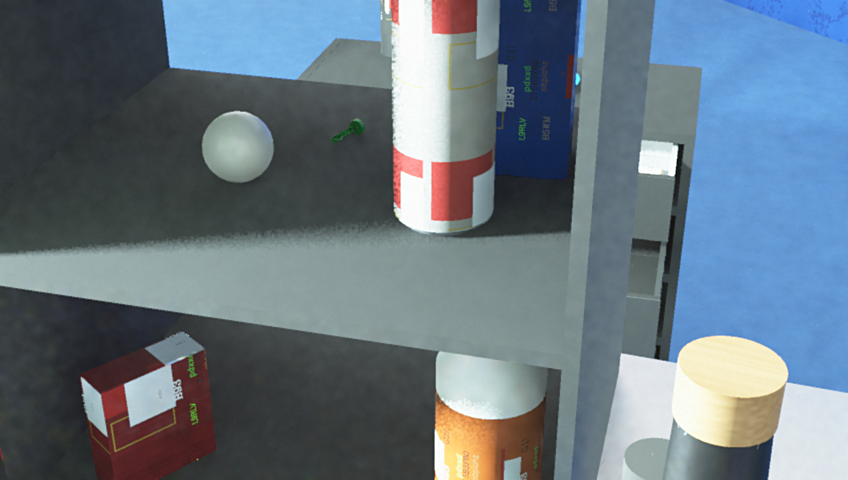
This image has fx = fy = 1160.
### What distance separates the bottle at (x=488, y=419) from the box at (x=149, y=410) (cm)? Answer in a sentence.
That's roughly 21.3 cm.

### Need depth of the bolt at (x=354, y=128) from the camera. Report lengths in cm. Answer in a sentence.
The bolt at (x=354, y=128) sits about 71.3 cm away.

### Given 150 cm, is the bottle at (x=488, y=419) nearer the camera than that? Write 1 for yes and 0 for no.
1

